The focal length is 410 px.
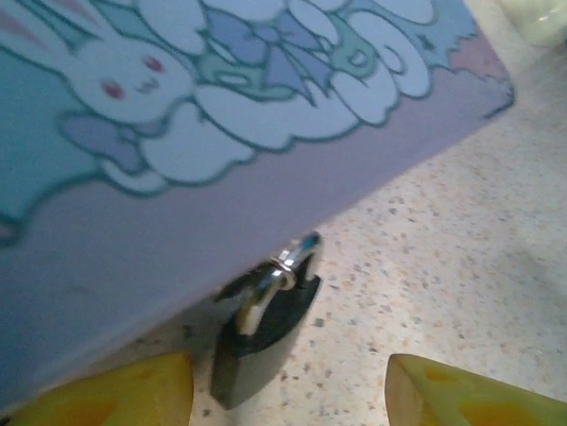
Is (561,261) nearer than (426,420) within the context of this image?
No

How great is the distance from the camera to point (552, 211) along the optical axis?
0.945ft

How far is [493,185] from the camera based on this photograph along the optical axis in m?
0.25

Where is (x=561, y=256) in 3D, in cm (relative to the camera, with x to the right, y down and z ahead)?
(18.0, 2.8, 26.5)

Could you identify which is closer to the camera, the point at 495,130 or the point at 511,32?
the point at 495,130

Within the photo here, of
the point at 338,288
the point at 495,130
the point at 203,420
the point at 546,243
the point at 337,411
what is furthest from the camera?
the point at 495,130

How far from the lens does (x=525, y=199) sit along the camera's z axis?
27.0 centimetres

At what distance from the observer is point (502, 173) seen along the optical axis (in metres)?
0.27

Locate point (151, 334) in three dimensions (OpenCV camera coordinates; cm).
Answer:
(-3.4, 3.1, 10.6)

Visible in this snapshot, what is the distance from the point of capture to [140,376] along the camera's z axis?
0.253 feet

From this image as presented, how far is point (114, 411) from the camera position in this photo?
0.220 feet

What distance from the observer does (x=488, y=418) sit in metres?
0.07

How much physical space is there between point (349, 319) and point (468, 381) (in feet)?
0.24

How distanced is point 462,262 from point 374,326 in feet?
0.24

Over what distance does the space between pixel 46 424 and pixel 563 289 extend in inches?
10.97

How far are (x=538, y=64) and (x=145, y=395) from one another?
494 millimetres

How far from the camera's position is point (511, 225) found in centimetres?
24.5
